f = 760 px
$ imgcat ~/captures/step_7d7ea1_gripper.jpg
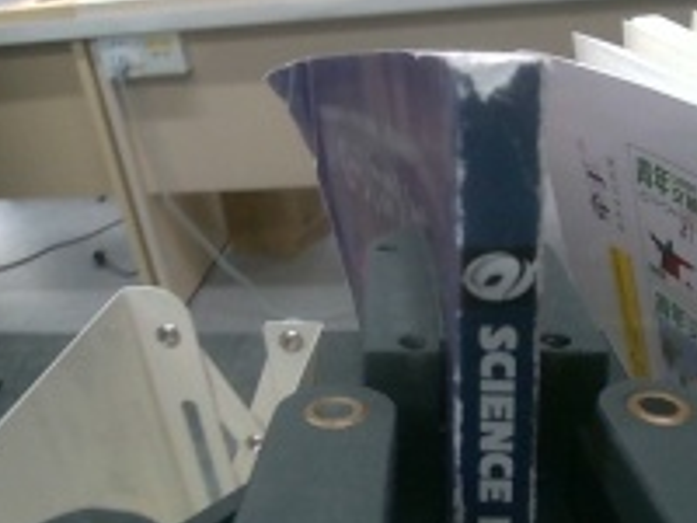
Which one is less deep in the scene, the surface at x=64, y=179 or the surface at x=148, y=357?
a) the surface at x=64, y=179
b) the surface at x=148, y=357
b
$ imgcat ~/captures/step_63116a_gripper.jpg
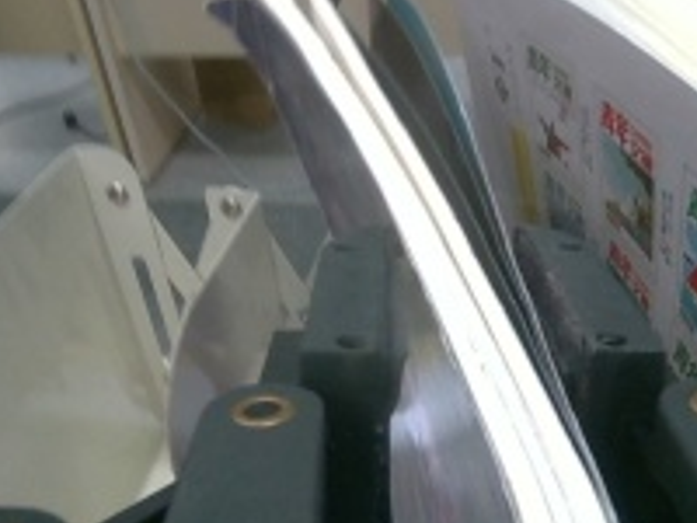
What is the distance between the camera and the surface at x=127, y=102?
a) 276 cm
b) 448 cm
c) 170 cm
c
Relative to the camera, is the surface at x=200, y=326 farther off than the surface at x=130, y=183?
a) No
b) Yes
a
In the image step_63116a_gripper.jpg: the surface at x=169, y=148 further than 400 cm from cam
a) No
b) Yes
a
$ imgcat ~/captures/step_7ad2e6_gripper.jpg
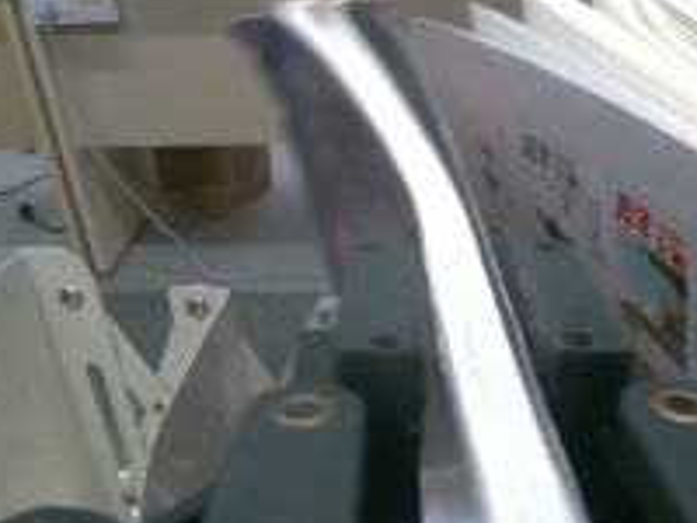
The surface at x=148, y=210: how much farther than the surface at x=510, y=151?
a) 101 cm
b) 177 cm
b
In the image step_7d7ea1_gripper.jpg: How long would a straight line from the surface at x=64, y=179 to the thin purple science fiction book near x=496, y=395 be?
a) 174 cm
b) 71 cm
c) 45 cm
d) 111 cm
a
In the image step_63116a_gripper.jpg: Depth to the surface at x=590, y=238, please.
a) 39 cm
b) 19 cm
b
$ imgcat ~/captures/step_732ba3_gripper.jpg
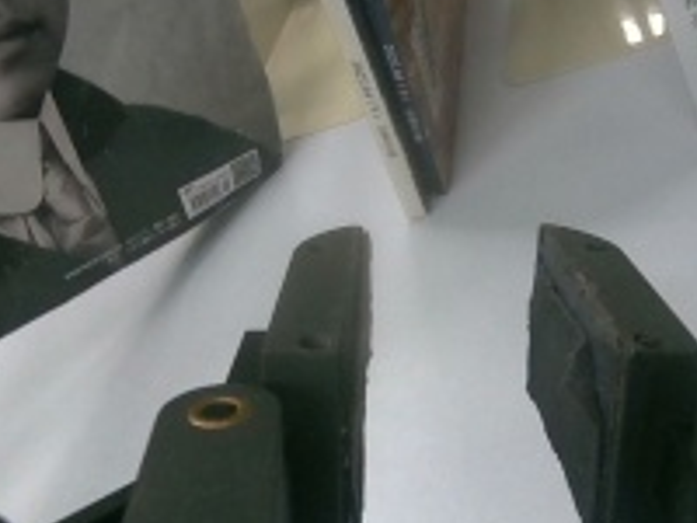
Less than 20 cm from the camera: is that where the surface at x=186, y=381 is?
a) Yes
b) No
b
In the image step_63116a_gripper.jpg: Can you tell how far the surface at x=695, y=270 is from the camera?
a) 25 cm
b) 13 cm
b
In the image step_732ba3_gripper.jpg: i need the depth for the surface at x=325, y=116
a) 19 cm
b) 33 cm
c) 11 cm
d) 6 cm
b
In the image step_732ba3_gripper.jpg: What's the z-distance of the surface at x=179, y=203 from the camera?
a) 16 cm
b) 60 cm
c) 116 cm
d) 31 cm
d
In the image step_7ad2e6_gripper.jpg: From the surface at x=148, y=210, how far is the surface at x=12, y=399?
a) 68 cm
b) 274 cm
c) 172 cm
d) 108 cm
c
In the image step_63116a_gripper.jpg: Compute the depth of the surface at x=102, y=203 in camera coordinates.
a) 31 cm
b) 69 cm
a
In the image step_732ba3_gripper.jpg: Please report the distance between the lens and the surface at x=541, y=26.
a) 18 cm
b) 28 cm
b
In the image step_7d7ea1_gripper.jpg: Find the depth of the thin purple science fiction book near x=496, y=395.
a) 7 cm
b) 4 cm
a
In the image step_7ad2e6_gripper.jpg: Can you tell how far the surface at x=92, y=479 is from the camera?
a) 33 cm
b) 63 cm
a
